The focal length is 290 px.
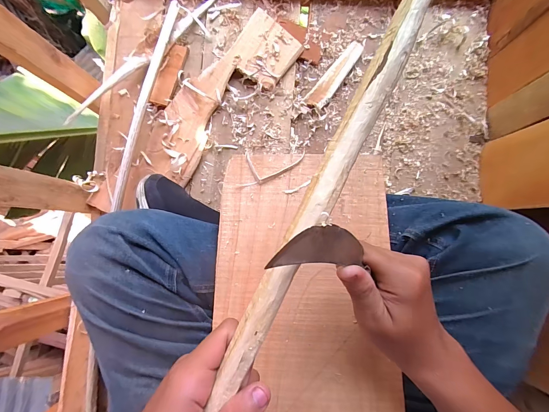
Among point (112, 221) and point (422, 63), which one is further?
point (422, 63)

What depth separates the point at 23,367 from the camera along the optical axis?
5.083 ft

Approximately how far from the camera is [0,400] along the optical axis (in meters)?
1.33

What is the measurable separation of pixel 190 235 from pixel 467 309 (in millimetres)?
316

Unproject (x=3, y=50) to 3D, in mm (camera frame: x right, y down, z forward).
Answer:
(-362, -208, 384)

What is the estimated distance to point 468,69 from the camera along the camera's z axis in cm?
51.2

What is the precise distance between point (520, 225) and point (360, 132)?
27.4cm

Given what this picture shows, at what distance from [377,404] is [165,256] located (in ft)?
0.89

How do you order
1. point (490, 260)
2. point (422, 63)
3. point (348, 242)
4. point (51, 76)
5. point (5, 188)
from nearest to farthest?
point (348, 242), point (490, 260), point (5, 188), point (51, 76), point (422, 63)

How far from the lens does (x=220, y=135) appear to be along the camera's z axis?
0.54 metres

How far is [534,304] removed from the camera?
0.989 ft

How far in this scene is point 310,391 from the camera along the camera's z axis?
0.29 metres

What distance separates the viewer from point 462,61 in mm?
515

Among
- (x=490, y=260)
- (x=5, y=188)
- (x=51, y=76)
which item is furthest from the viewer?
(x=51, y=76)

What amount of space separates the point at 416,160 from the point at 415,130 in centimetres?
5.4

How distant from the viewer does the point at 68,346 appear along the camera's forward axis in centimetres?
49.3

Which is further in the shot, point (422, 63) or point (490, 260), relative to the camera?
point (422, 63)

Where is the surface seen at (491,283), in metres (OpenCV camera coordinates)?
(0.224, 0.080, 0.299)

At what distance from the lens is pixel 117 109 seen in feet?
1.82

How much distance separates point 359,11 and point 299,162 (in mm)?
379

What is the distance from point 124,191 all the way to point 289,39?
39.7cm

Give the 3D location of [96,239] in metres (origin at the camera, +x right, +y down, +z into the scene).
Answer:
(-0.192, 0.036, 0.310)

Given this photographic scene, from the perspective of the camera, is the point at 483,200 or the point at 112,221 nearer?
the point at 112,221
